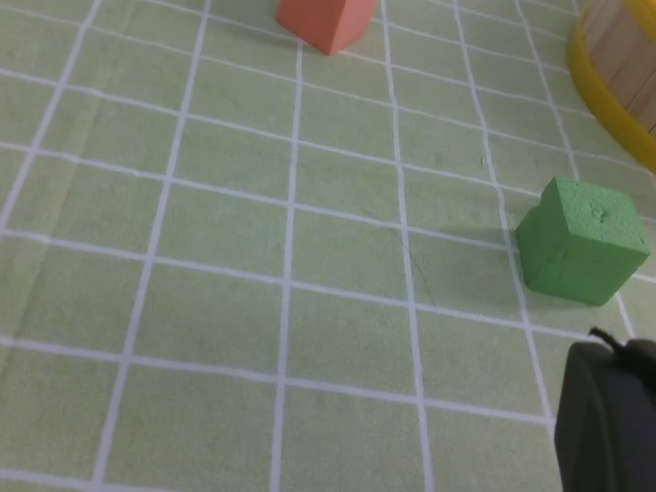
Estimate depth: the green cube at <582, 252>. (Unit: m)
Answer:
The z-distance from the camera to the green cube at <582, 252> is 0.271 metres.
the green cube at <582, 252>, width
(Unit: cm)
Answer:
Measured across, the green cube at <582, 252> comes to 5.1 centimetres.
